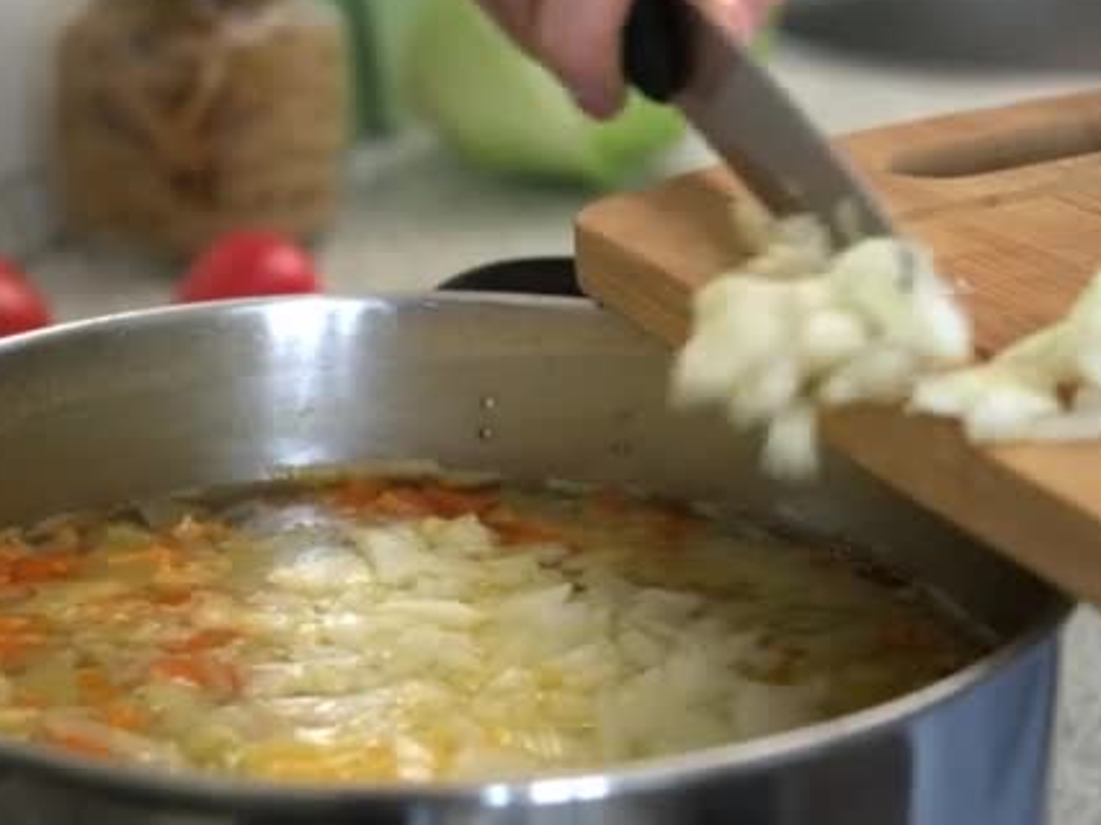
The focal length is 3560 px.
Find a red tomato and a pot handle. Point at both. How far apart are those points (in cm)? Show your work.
Red tomato: pixel (248, 269), depth ≈ 105.1 cm
Pot handle: pixel (522, 277), depth ≈ 83.7 cm
Gap in the image plane ≈ 7.6 cm
Depth gap = 105.1 - 83.7 = 21.4 cm
Distance = √(gap in the image plane² + depth gap²) = √(7.6² + 21.4²) = 22.7 cm
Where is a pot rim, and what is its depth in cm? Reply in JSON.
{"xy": [256, 787], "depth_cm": 59.2}
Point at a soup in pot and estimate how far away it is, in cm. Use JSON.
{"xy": [403, 632], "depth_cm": 76.0}
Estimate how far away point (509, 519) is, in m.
0.832
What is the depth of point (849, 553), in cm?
81.4
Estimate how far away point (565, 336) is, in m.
0.816
